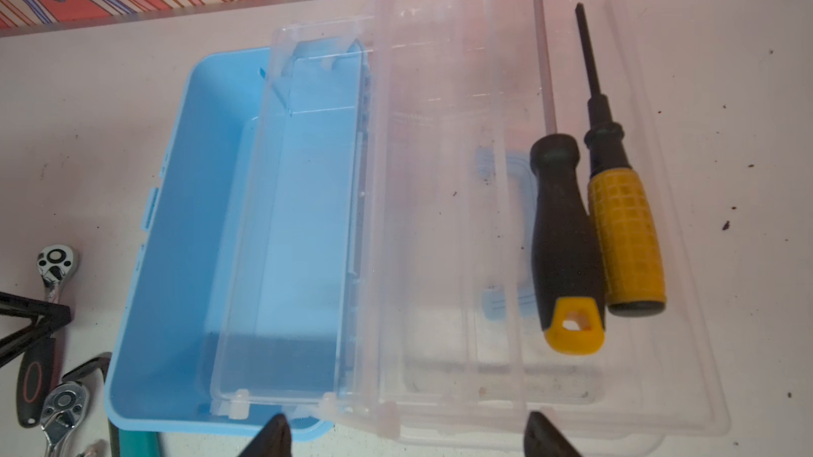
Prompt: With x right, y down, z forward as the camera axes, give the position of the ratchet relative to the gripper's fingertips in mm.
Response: (-340, -34, 240)

